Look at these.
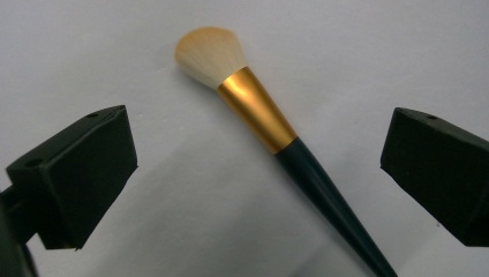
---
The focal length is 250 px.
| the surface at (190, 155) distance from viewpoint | 14.1 centimetres |
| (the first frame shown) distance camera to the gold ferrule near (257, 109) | 13.2 centimetres |
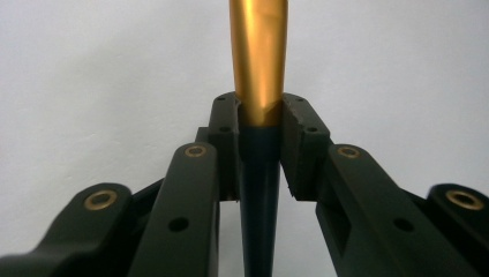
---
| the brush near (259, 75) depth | 8.5 centimetres |
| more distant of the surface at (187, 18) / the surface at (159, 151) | the surface at (187, 18) |
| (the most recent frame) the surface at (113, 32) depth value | 18.4 centimetres |
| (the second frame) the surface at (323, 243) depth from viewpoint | 16.5 centimetres |
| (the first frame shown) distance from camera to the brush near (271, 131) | 13.3 centimetres |
